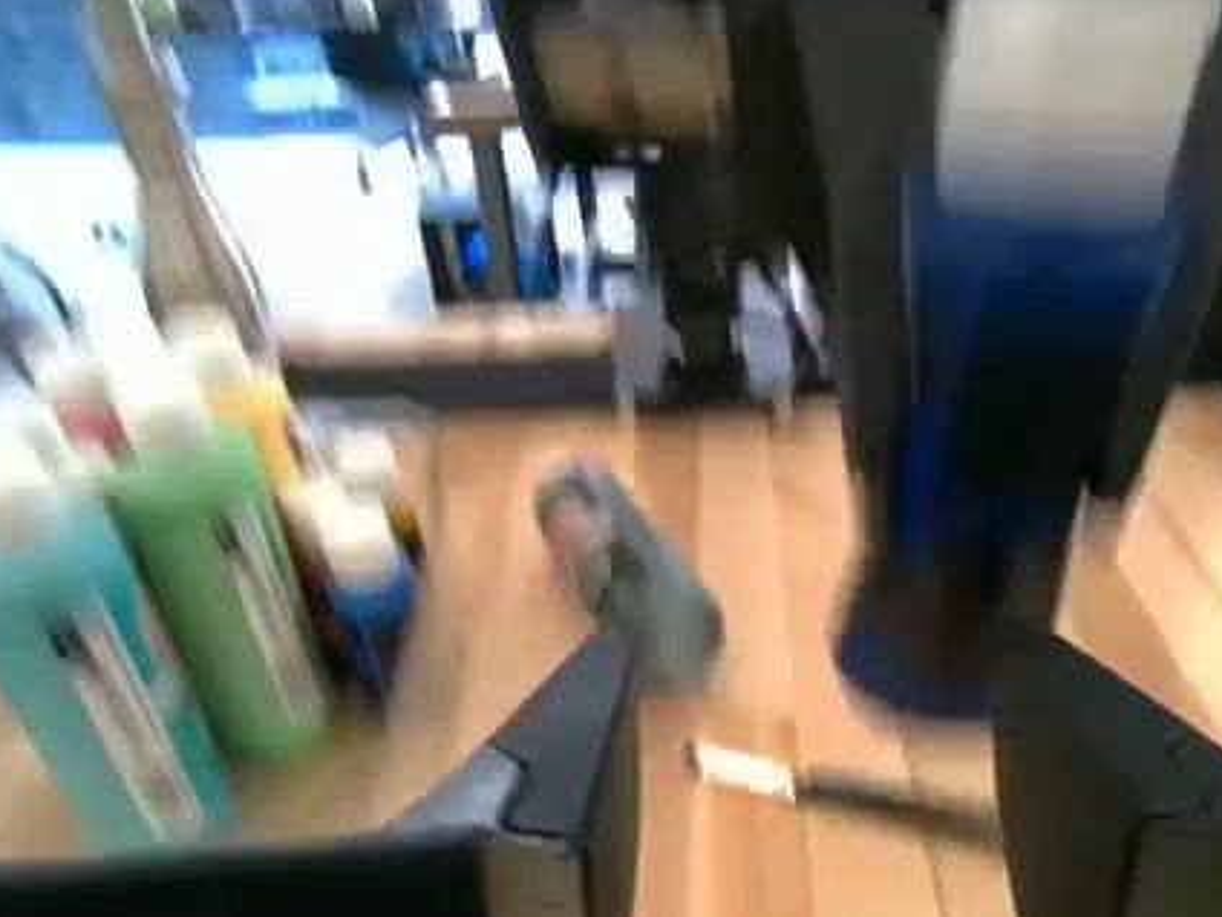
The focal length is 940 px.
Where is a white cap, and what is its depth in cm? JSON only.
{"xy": [361, 549], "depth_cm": 36.0}
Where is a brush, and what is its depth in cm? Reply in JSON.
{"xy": [949, 820], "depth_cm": 35.7}
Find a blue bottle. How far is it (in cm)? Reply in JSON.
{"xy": [41, 581], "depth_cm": 28.1}
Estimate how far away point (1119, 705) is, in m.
0.084
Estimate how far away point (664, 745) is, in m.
0.396
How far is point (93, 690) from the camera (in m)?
0.300
